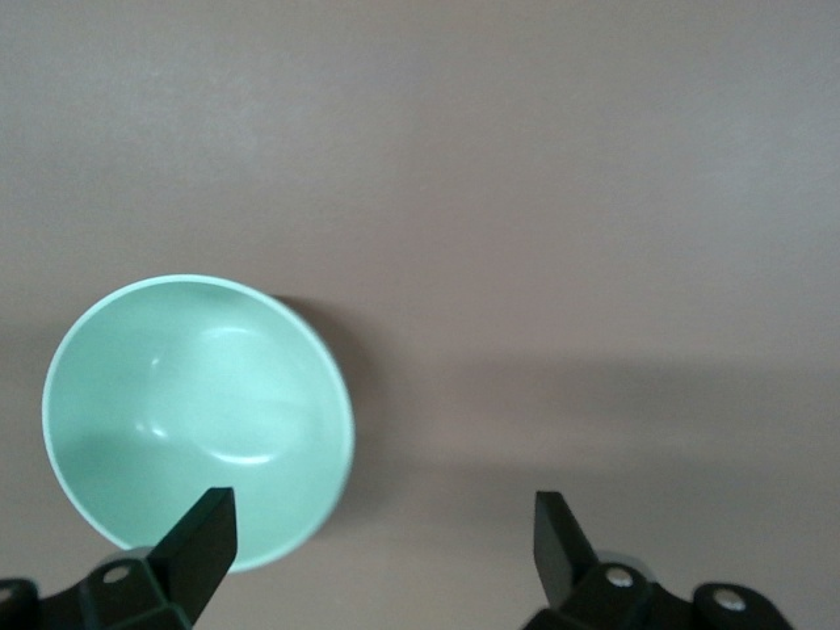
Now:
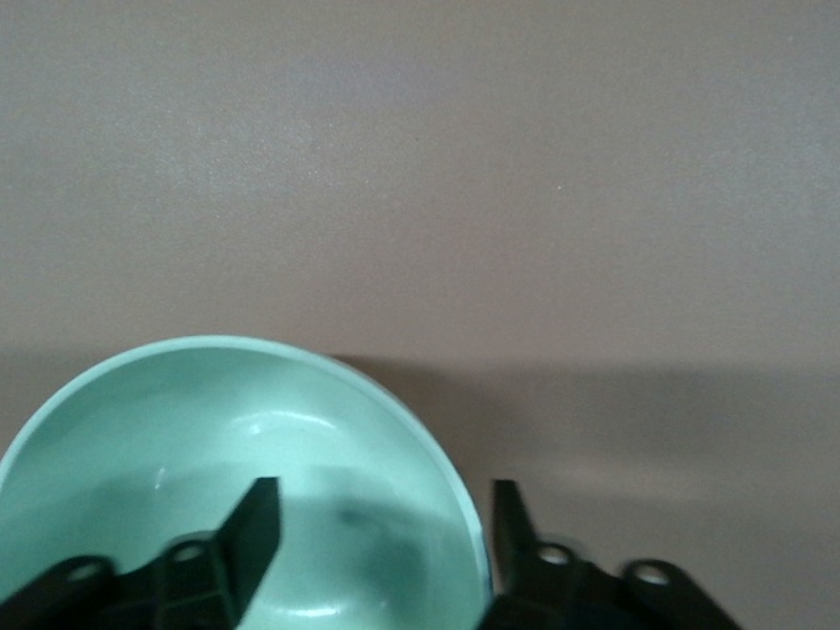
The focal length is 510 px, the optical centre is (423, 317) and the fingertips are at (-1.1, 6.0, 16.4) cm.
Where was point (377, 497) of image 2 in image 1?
[298, 390]
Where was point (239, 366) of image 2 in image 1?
[209, 294]
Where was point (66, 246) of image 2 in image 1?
[85, 213]
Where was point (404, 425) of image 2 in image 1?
[316, 353]
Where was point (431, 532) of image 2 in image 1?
[326, 420]
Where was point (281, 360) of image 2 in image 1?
[240, 294]
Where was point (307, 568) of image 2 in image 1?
[246, 433]
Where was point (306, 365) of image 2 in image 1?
[256, 300]
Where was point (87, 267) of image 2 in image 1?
[100, 228]
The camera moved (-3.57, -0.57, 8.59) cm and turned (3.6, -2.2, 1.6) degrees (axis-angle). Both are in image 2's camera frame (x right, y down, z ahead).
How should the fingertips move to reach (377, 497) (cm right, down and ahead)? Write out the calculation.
Match in image 1: (298, 390)
Lens distortion: small
Without the rotation = (298, 390) rotated by (-3.6, 2.2, -1.6) degrees = (320, 425)
Disparity in y = 425 - 497 = -72 px
Pixels from centre = 425 - 317 = 108 px
Depth = (focal length * move down - pixels from centre * move ahead) / disparity = (510 * (-0.57) - 108 * 8.59) / (-72) = (-290.7 - 927.72) / (-72) = -1218.42 / (-72) = 16.9 cm
Right of the camera = (x - centre x) * depth / focal length = (377 - 423) * 16.9 / 510 = -1.5 cm
Down from the camera = (y - centre y) * depth / focal length = (497 - 317) * 16.9 / 510 = 6.0 cm
Offset = (right, down, depth) - fingertips = (-1.5, 6.0, 16.9) - (-1.1, 6.0, 16.4) = (-0.4, 0.0, 0.5) cm
Is that point where the fingertips would close? maybe
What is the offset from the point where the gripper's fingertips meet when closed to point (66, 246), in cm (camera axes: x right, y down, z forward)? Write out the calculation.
Match in image 1: (85, 213)
Lens distortion: small
Without the rotation = (85, 213) rotated by (-3.6, 2.2, -1.6) degrees = (113, 257)
Disparity in x = 113 - 66 = 47 px
Pixels from centre = 113 - 423 = -310 px
Depth = (focal length * move right - pixels from centre * move ahead) / disparity = (510 * (-3.57) - (-310) * 8.59) / 47 = (-1820.7 - (-2662.9)) / 47 = 842.2 / 47 = 17.9 cm
Right of the camera ≈ -12.7 cm
Down from the camera ≈ -2.5 cm
Offset = (right, down, depth) - fingertips = (-12.7, -2.5, 17.9) - (-1.1, 6.0, 16.4) = (-11.6, -8.5, 1.5) cm
Is that point where the fingertips would close? no
